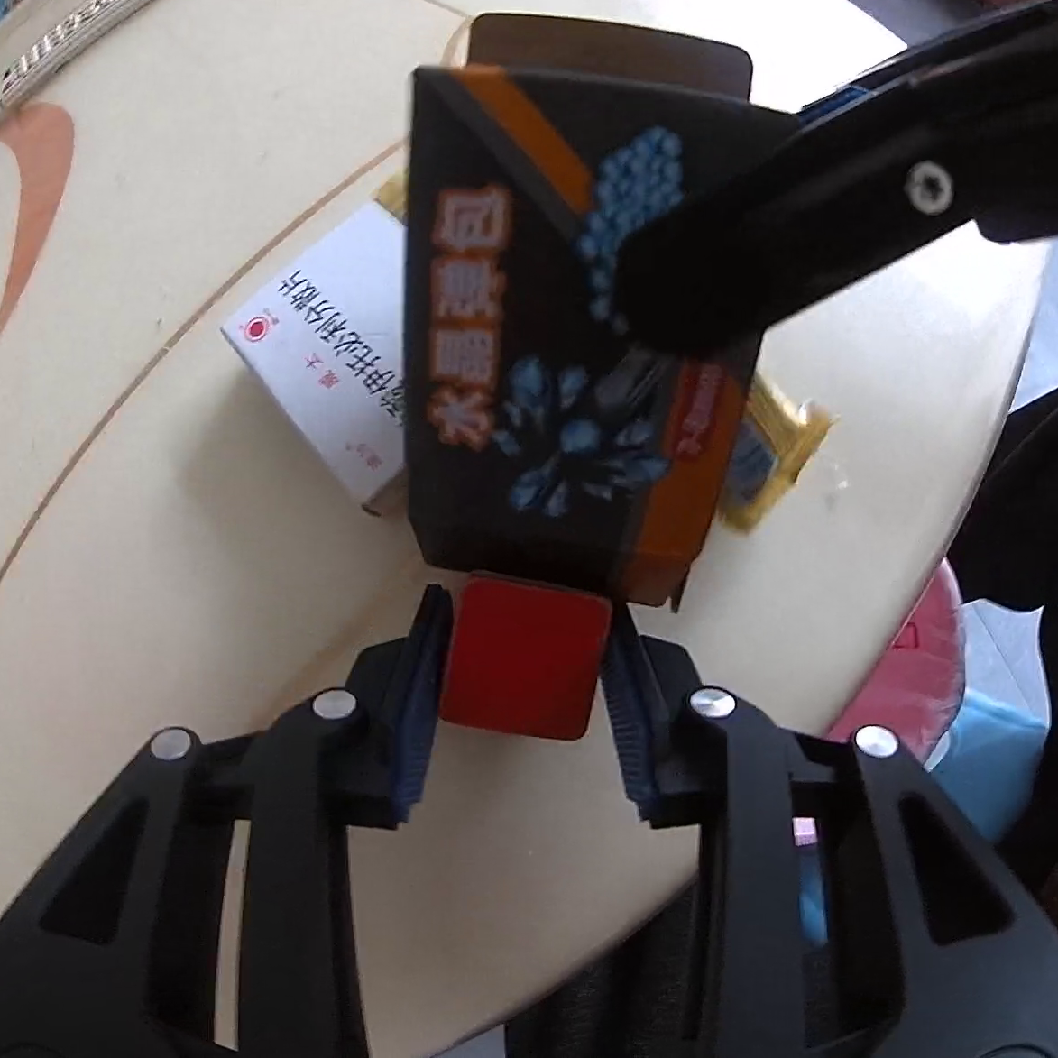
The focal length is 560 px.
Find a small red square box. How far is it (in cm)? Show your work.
Location: (520, 667)
Edges: (450, 648), (599, 673)
Span in the image = √((599 − 450)² + (673 − 648)²) = 151 px
True span ≈ 2.8 cm
Depth = focal length × true span ÷ span in the image = 560 × 2.8 ÷ 151 = 10.4 cm
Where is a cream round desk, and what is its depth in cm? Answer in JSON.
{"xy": [165, 516], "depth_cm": 13.0}
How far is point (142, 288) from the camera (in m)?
0.142
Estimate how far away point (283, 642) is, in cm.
12.6
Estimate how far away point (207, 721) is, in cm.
12.0
